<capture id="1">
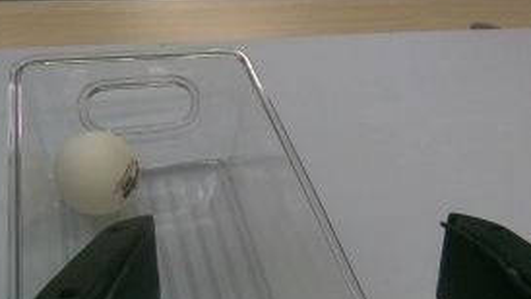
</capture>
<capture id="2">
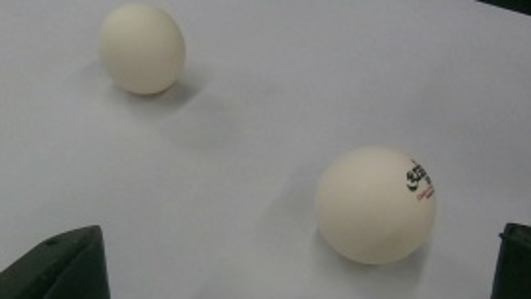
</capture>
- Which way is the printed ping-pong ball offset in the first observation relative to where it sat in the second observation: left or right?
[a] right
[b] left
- [b]
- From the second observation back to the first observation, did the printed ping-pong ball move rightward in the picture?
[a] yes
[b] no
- [b]
